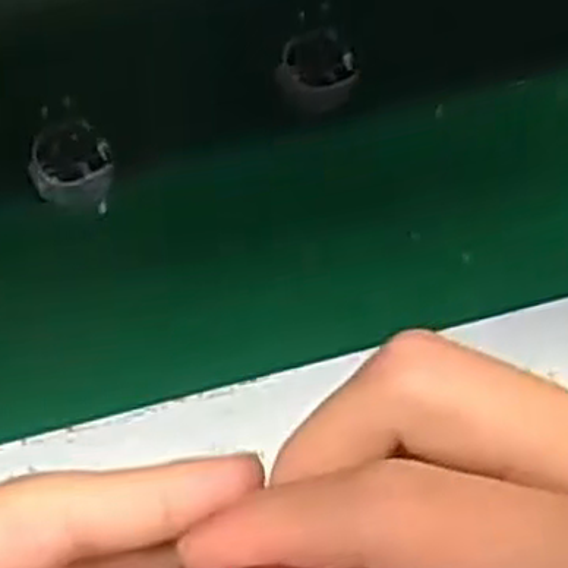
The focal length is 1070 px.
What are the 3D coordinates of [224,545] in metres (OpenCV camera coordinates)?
(-0.010, 0.047, 0.187)

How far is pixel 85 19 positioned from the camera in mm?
944

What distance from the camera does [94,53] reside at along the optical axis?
951 mm

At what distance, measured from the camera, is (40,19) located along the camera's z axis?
3.093 feet

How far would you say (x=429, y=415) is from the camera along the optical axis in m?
0.184

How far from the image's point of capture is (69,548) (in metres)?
0.184

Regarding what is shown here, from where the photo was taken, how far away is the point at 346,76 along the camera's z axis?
0.397 meters

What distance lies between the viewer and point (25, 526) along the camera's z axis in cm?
17.9

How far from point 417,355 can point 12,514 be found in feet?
0.246

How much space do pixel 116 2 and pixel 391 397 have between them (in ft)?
2.666

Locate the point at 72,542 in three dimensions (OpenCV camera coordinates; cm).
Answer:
(-3.8, 4.6, 18.4)

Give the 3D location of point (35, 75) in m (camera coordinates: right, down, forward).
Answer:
(-0.219, -0.182, 0.954)

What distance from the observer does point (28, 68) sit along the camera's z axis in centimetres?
95.1

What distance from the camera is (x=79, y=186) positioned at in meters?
0.377
